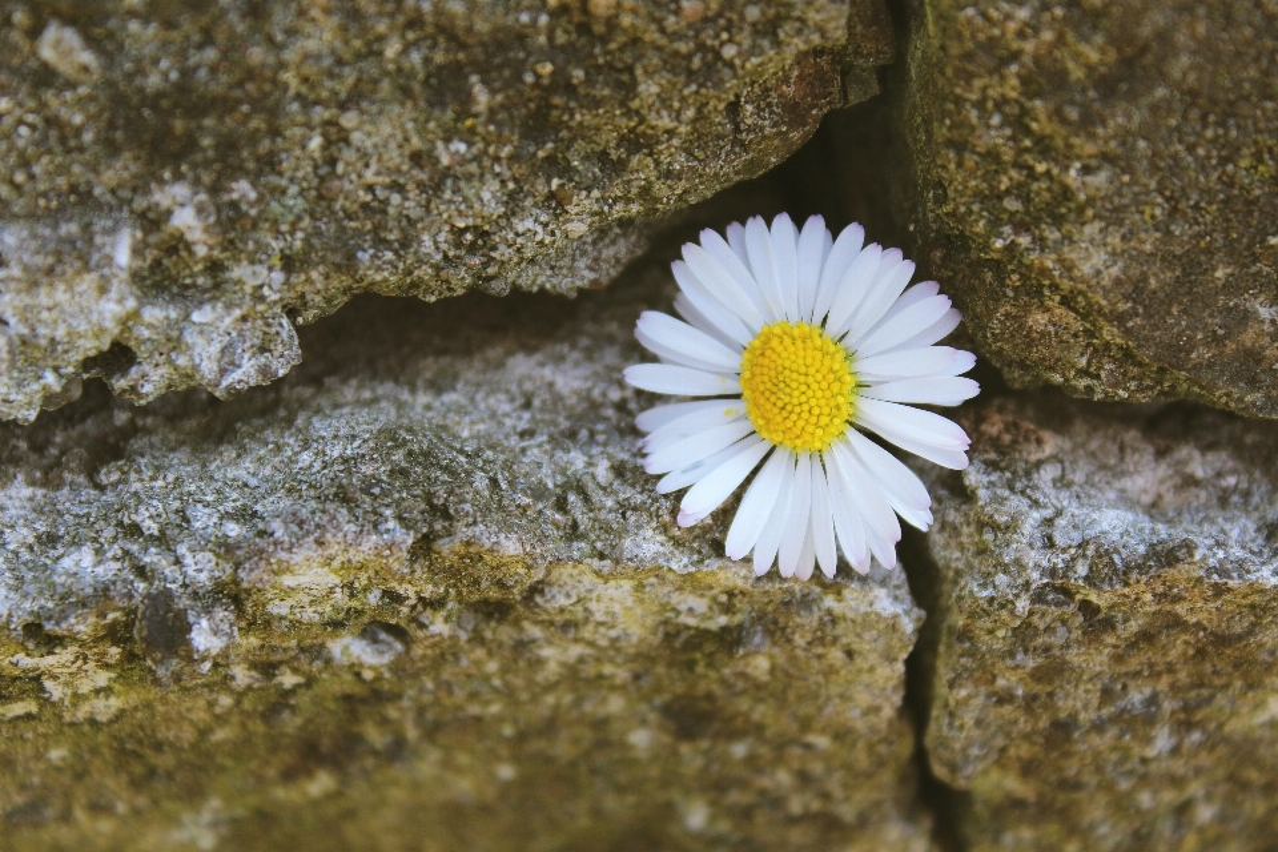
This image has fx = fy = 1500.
By my estimate, the yellow disc florets are 9.4cm from the camera.
The camera sees the white daisy at a depth of 9.4cm.
The depth at the flower petal at pixel (776,515) is 9.5cm.
The distance from the camera to the white petal at pixel (796,517) comes out to 9.5cm.
Pixel (176,84) has a depth from the camera of 8.3cm.
